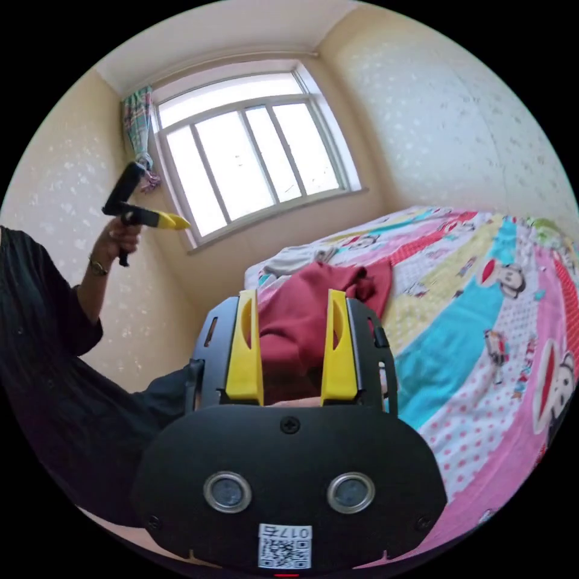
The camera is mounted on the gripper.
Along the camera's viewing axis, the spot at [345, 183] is 161.2 centimeters out.
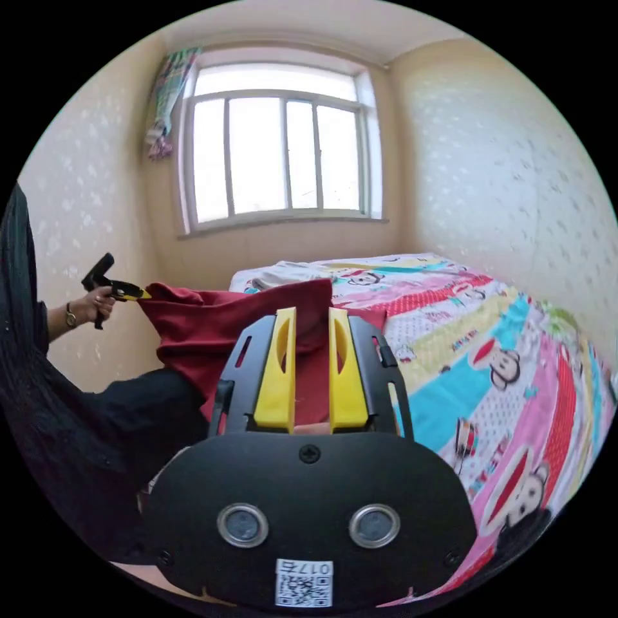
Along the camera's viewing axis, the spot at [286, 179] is 136.2 centimeters out.
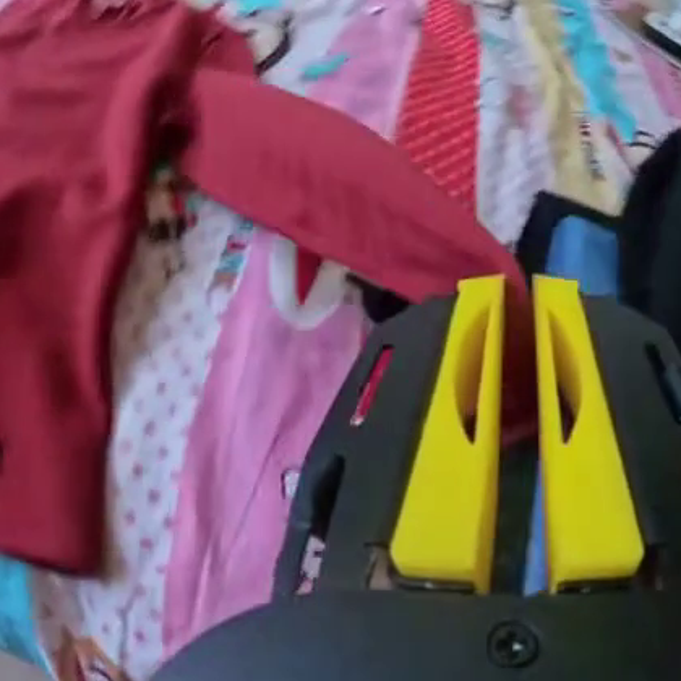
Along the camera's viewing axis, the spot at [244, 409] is 34.9 centimeters out.
